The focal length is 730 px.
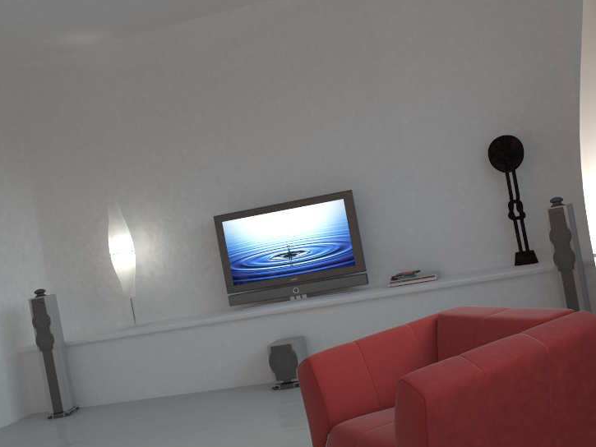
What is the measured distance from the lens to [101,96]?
7.54 metres

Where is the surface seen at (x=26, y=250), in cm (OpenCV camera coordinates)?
(-275, 27, 757)

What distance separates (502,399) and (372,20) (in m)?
4.81

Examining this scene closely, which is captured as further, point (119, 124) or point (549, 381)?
point (119, 124)

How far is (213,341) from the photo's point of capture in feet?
21.8

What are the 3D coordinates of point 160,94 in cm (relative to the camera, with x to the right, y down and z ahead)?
(-136, -129, 736)

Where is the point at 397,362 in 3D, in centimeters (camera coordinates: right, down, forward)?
(48, 67, 346)

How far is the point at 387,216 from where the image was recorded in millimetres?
6741

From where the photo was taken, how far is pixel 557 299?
576 cm

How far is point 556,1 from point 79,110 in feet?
15.6

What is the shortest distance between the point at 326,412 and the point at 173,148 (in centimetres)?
458

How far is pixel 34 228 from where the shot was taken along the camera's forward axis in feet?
25.4

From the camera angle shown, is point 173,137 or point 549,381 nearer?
point 549,381

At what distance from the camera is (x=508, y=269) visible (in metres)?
5.99

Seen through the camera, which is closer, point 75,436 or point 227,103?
point 75,436

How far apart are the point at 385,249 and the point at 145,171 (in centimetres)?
256

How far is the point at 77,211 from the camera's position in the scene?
7671 mm

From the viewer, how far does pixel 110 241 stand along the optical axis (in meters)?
7.16

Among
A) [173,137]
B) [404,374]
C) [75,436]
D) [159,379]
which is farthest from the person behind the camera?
[173,137]

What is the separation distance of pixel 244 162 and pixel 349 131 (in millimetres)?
1084

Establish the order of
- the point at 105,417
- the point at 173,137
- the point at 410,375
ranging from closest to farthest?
the point at 410,375, the point at 105,417, the point at 173,137

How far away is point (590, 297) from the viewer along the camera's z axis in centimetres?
569

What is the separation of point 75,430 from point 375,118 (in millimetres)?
3745
